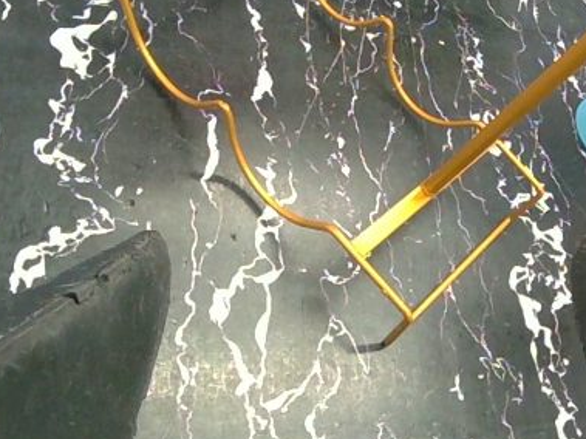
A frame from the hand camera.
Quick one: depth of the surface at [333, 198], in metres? approximately 0.458m
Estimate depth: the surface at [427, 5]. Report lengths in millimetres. approximately 558mm
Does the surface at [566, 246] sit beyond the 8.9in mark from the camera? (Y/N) Y
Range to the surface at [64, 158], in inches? approximately 16.4in
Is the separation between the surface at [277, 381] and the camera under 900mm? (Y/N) Y
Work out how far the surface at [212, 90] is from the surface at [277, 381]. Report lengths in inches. approximately 7.8in
